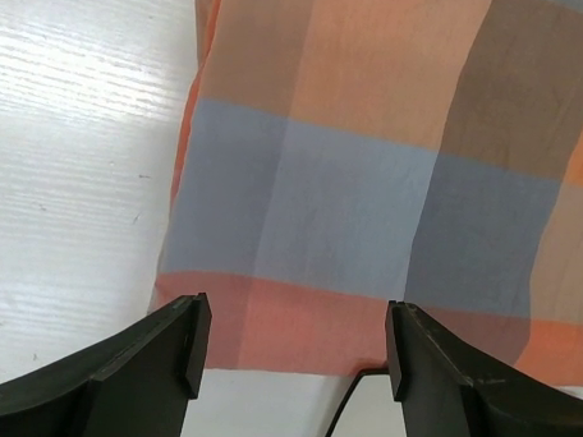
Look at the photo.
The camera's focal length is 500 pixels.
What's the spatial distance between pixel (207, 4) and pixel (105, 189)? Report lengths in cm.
12 cm

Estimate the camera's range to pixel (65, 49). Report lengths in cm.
28 cm

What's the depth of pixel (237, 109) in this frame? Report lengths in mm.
281 mm

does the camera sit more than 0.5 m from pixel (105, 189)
no

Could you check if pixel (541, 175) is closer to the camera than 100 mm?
no

